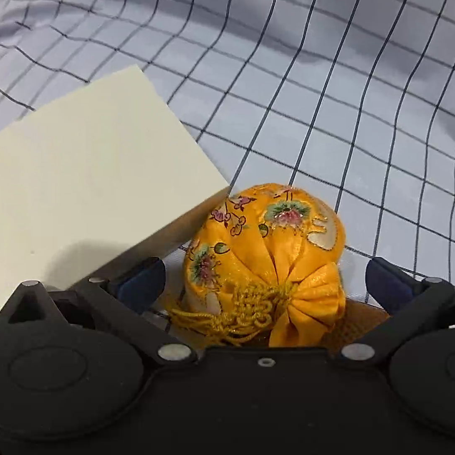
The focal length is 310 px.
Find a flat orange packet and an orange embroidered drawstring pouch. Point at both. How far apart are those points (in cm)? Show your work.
Flat orange packet: at (369, 314), depth ≈ 15.3 cm
Orange embroidered drawstring pouch: at (265, 246), depth ≈ 12.2 cm
Gap in the image plane ≈ 7.3 cm
Depth gap = 15.3 - 12.2 = 3.1 cm
Straight-line distance = sqrt(gap in the image plane^2 + depth gap^2) = sqrt(7.3^2 + 3.1^2) = 7.9 cm
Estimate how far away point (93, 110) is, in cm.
13.3
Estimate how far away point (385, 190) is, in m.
0.22
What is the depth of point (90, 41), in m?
0.22
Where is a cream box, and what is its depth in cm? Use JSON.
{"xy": [56, 208], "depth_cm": 10.9}
